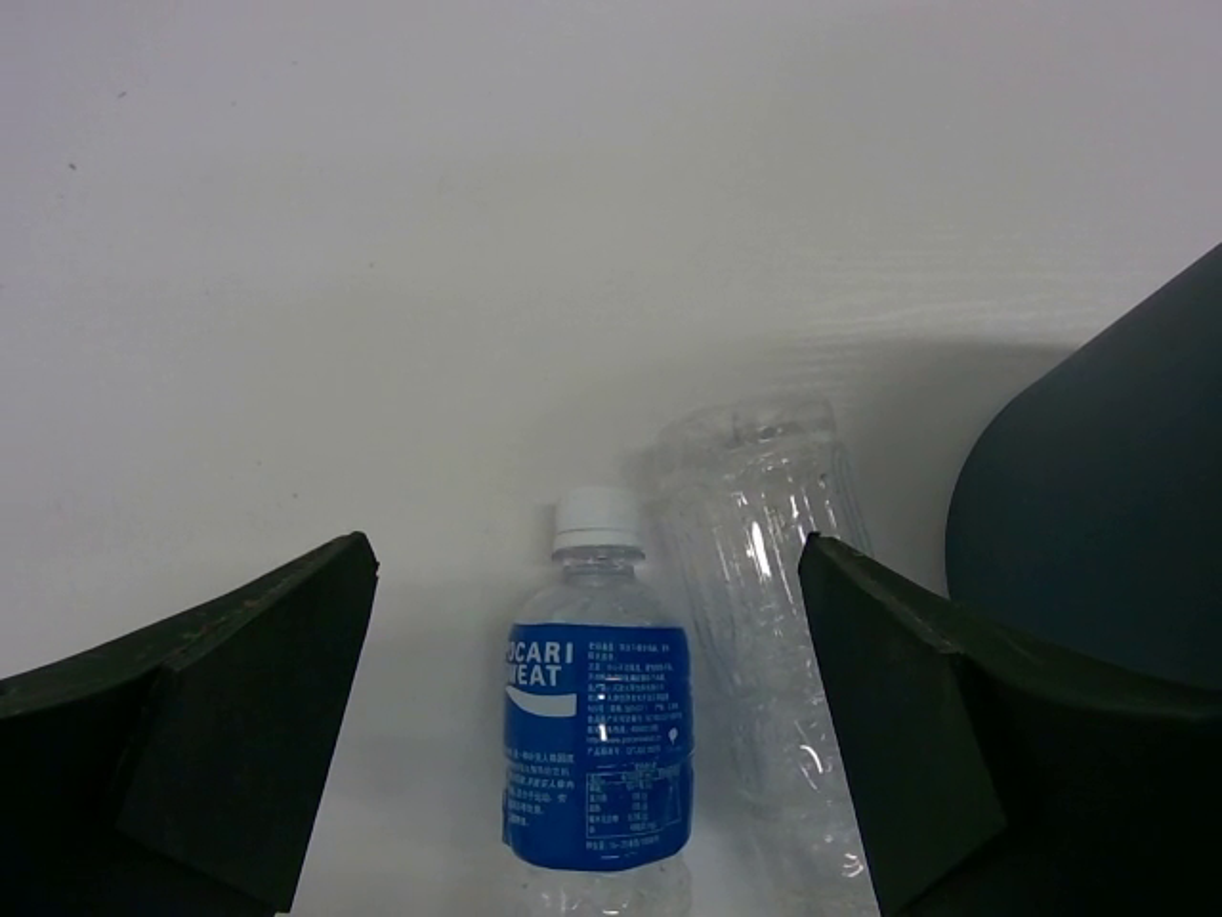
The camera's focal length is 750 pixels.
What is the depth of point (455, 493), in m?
0.29
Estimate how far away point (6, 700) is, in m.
0.07
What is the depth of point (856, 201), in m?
0.29
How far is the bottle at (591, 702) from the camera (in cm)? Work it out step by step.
Actual size ≈ 5.8 cm
Opposite edges: (505, 702), (690, 702)
Apparent size = 690 - 505 = 185 px
Distance = focal length · actual size / apparent size = 750 · 5.8 / 185 = 23.5 cm
